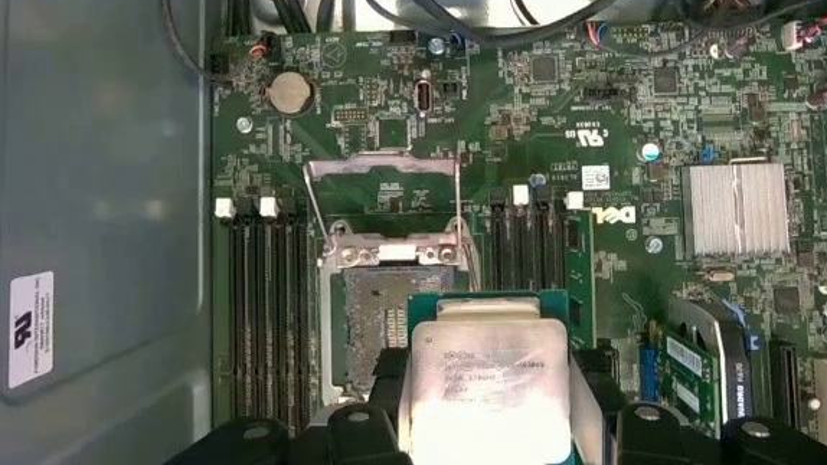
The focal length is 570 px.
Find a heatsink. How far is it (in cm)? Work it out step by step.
Position in the image: (735, 200)
Endpoints: (686, 212), (787, 207)
Size in pixels = √((787 − 686)² + (212 − 207)²) = 101 px
Physical size ≈ 4.4 cm
Distance = focal length × physical size ÷ size in pixels = 570 × 4.4 ÷ 101 = 24.8 cm
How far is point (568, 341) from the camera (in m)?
0.158
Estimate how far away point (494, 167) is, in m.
0.274
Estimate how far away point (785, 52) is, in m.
0.275
